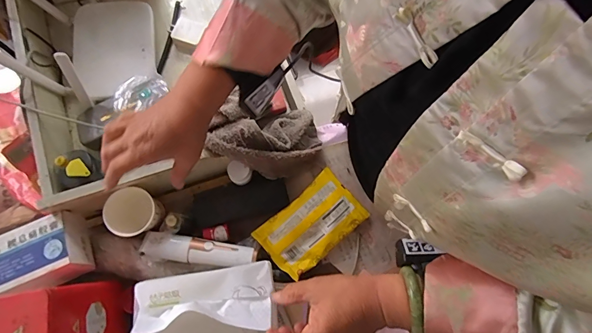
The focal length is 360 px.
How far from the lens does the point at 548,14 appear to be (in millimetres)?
189

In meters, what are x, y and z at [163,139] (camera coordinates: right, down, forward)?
(-0.153, -0.032, 0.419)

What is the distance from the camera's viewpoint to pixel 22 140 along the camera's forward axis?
76.7 cm

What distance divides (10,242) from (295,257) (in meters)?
0.413

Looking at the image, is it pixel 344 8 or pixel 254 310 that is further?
pixel 254 310

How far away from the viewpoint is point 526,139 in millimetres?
219

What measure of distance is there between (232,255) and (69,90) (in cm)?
40.8

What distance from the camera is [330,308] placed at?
37.6cm

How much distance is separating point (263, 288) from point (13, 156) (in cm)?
63.6

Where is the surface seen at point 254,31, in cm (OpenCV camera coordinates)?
(-4.5, -14.7, 39.7)

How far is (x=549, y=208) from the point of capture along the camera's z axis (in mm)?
222

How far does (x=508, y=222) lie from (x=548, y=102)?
0.282 feet

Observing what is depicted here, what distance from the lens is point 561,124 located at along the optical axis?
0.663 feet

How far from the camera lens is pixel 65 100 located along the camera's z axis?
633 millimetres

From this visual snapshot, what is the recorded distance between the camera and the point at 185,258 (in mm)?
559

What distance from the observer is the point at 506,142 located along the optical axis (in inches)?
9.01

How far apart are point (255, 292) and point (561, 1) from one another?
41.2 centimetres

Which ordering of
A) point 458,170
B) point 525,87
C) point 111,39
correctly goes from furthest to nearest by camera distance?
point 111,39 → point 458,170 → point 525,87

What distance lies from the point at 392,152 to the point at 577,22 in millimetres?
160

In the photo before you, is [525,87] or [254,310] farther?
[254,310]

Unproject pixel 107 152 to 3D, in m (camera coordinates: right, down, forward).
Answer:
(-0.225, -0.017, 0.434)

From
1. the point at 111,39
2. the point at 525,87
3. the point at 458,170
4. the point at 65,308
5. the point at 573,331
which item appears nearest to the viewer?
the point at 525,87

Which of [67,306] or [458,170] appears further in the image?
[67,306]
